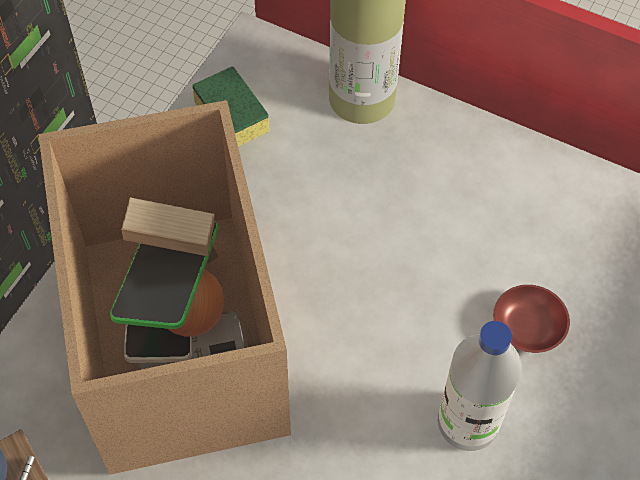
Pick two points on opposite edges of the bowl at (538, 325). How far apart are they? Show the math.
Actual size ≈ 8.5 cm
Opposite edges: (512, 288), (554, 347)
Size in pixels = √((554 - 512)² + (347 - 288)²) = 72 px
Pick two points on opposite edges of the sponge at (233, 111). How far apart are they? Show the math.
Actual size ≈ 10.1 cm
Opposite edges: (208, 77), (253, 138)
Size in pixels = √((253 - 208)² + (138 - 77)²) = 76 px
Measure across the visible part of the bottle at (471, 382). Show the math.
Actual size ≈ 6.5 cm
Opposite edges: (448, 377), (512, 393)
Size in pixels = √((512 - 448)² + (393 - 377)²) = 66 px
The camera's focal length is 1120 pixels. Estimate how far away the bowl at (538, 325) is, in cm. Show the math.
Depth = focal length · actual size / size in pixels = 1120 · 8.5 / 72 = 132.2 cm
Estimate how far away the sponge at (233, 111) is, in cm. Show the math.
Depth = focal length · actual size / size in pixels = 1120 · 10.1 / 76 = 148.8 cm
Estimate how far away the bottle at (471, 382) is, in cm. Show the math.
Depth = focal length · actual size / size in pixels = 1120 · 6.5 / 66 = 110.3 cm
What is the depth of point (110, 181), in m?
1.247
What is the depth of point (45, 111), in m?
1.864
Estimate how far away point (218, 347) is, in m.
1.211
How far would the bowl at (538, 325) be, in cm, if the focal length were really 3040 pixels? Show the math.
Depth = focal length · actual size / size in pixels = 3040 · 8.5 / 72 = 358.9 cm
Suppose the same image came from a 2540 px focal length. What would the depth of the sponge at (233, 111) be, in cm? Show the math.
Depth = focal length · actual size / size in pixels = 2540 · 10.1 / 76 = 337.6 cm
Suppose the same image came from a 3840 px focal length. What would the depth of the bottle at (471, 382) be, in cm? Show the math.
Depth = focal length · actual size / size in pixels = 3840 · 6.5 / 66 = 378.2 cm
